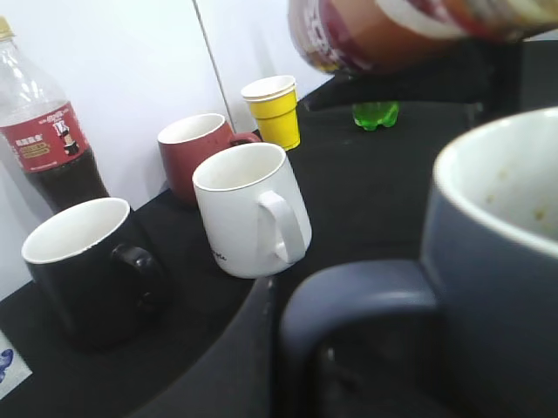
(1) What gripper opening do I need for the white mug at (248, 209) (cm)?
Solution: I'd say 8.7 cm.
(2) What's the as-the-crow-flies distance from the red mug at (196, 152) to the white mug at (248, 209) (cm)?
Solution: Estimated: 15.2 cm.
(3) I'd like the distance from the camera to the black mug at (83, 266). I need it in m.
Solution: Its depth is about 0.299 m.
